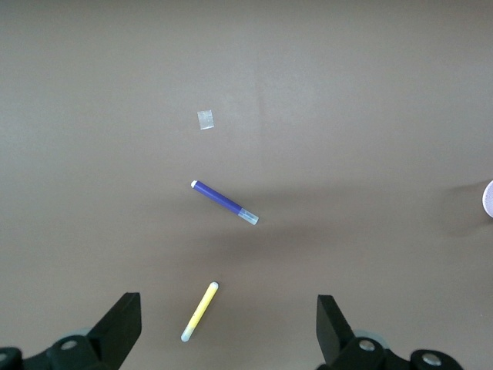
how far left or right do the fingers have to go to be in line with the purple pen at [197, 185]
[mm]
Approximately 80 mm left.
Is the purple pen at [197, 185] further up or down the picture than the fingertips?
In the picture, the purple pen at [197, 185] appears further up.
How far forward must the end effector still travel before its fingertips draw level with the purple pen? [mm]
About 364 mm, forward only.
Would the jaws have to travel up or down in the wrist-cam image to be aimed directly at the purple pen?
Move up in the image.
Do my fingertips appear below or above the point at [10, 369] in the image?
In the image, the fingertips are above the point at [10, 369].
